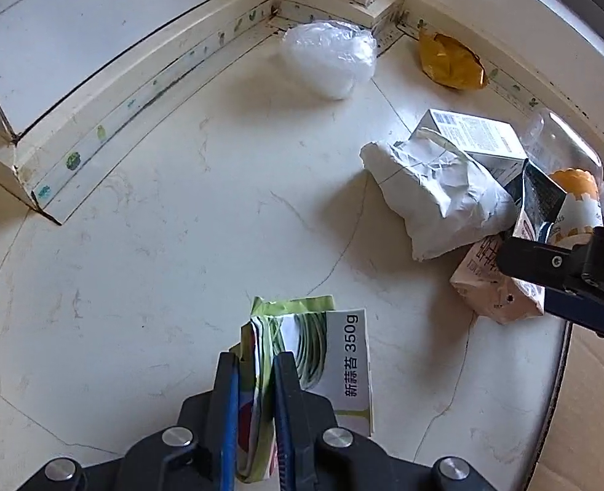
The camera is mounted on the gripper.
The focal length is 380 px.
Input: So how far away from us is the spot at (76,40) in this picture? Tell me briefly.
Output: Close to 5.9 inches.
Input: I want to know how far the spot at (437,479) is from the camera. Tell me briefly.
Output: The camera is 2.5 inches from the spot at (437,479).
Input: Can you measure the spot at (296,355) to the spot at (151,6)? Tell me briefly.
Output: Approximately 8.4 inches.
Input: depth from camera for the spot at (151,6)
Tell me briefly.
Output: Somewhere near 7.3 inches.
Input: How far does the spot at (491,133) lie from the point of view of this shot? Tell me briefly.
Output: The depth is 9.5 inches.
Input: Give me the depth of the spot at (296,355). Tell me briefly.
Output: Close to 5.2 inches.
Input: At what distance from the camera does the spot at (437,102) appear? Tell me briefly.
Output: That's 11.7 inches.
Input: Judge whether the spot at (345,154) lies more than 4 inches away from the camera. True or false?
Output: true
